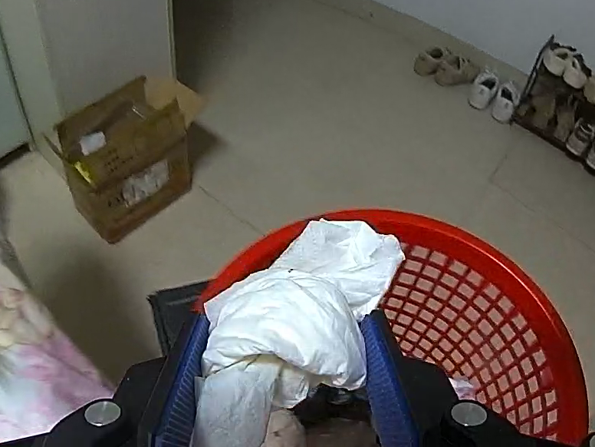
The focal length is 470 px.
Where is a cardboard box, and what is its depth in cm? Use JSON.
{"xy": [128, 168], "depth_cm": 96.0}
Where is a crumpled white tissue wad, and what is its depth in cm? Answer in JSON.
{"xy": [297, 315], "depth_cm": 10.8}
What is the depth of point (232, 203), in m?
1.159
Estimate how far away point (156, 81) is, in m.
1.087
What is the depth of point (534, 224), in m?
1.188
